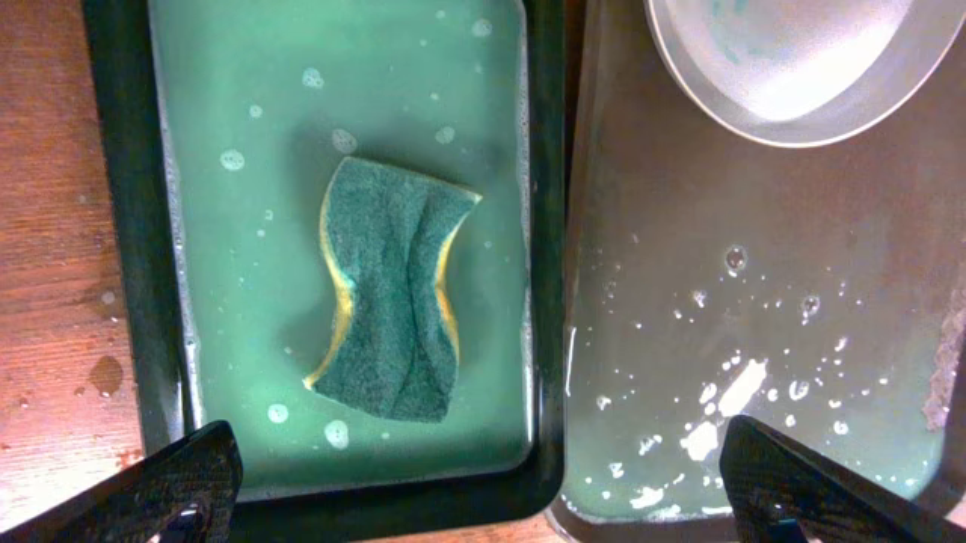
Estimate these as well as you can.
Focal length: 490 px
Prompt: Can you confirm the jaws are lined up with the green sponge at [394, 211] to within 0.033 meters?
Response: nope

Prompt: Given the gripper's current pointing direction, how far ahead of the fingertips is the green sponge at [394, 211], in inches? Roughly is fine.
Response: That'd be 6 inches.

